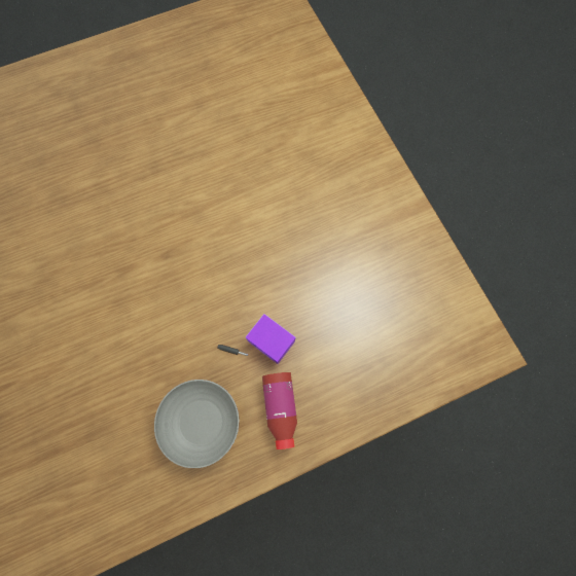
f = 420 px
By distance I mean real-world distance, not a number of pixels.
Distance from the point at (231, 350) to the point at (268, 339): 0.074 meters
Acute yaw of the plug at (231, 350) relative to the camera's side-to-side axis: 16 degrees
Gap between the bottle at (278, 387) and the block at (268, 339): 0.019 meters
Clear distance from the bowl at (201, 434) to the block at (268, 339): 0.087 meters
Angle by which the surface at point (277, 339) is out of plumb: 90 degrees
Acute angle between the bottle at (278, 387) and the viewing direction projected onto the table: 8 degrees
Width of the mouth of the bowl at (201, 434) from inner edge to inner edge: 0.131 meters
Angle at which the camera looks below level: 73 degrees
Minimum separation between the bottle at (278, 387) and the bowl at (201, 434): 0.044 meters
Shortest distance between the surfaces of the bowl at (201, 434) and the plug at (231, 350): 0.061 meters
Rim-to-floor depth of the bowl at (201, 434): 0.034 meters
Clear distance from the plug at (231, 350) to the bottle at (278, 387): 0.047 meters
